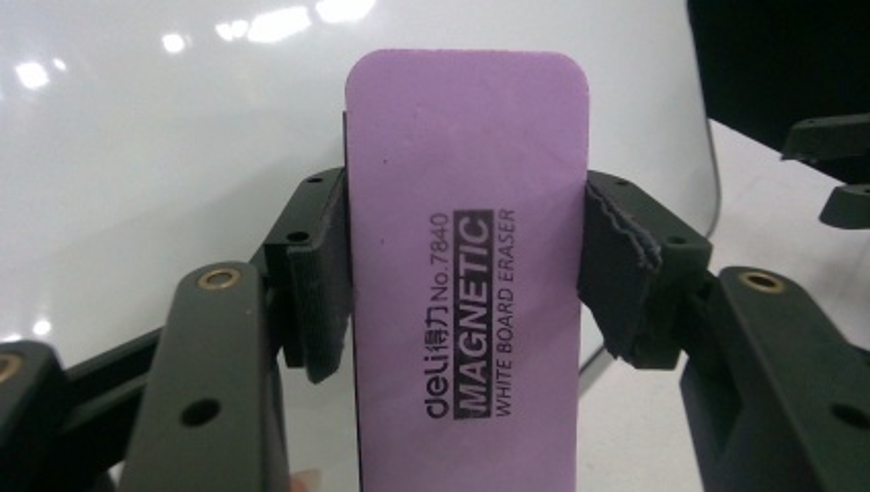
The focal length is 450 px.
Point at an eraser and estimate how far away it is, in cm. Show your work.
Position in the image: (468, 117)
Edge pixels: (353, 271), (577, 271)
Apparent size = 577 - 353 = 224 px
Physical size ≈ 4.9 cm
Depth = focal length * physical size / apparent size = 450 * 4.9 / 224 = 9.8 cm
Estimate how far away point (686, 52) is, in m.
0.276
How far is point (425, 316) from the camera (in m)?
0.098
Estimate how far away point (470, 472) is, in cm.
9.9
